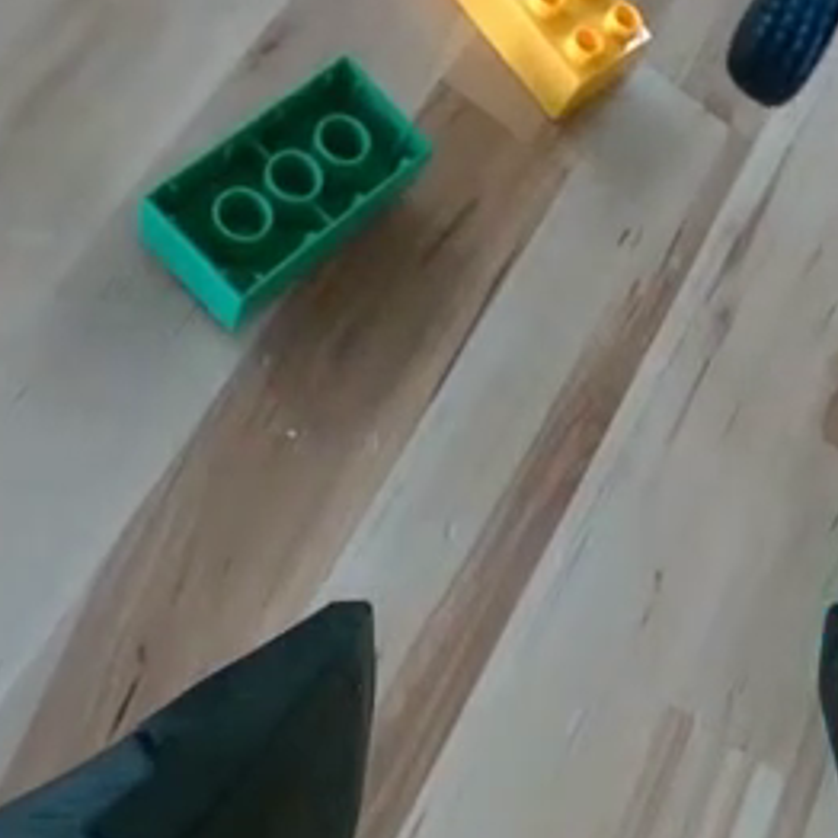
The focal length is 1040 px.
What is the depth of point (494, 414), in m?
0.269
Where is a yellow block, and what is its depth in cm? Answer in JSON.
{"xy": [567, 33], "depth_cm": 28.1}
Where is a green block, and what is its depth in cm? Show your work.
Position in the image: (283, 190)
Opposite edges: (177, 274), (389, 104)
Size in pixels = sqrt((389 - 177)^2 + (274 - 104)^2) = 272 px
True size: about 6.7 cm
Depth = focal length * true size / size in pixels = 1040 * 6.7 / 272 = 25.6 cm
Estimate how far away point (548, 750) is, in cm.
25.4
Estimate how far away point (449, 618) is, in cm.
25.3
